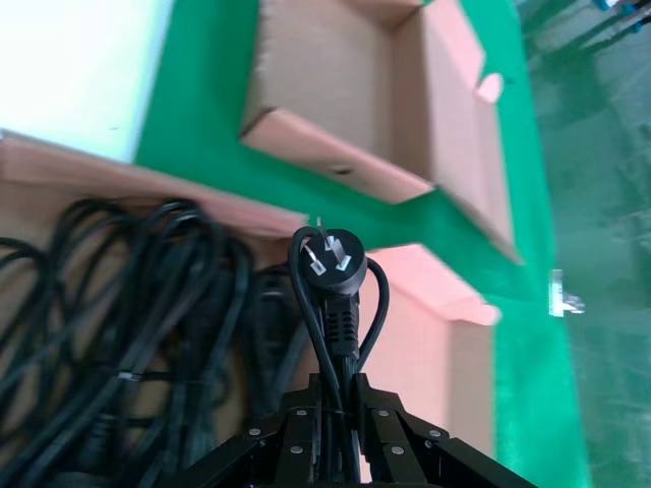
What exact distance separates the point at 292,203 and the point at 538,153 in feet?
1.672

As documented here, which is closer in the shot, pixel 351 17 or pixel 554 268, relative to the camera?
pixel 351 17

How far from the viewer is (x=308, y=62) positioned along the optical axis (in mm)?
393

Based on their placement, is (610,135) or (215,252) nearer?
(215,252)

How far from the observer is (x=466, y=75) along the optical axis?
55.4 cm

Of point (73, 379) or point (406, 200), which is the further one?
point (406, 200)

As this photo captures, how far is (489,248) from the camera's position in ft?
1.611

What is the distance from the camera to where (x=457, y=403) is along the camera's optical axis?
0.377 m

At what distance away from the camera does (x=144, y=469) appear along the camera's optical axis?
20.8 cm

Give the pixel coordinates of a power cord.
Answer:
(331, 266)

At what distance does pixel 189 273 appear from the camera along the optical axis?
0.229m

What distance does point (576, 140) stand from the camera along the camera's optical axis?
281.1 centimetres

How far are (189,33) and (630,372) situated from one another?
9.119ft

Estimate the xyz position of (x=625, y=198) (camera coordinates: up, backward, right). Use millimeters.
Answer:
(359, -3001, 2266)

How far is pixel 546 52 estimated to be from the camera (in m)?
3.011

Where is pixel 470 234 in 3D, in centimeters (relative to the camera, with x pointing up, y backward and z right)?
(1.4, -47.5, 17.0)

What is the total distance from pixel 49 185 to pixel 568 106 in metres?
3.480

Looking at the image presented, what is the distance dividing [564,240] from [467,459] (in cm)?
248.2
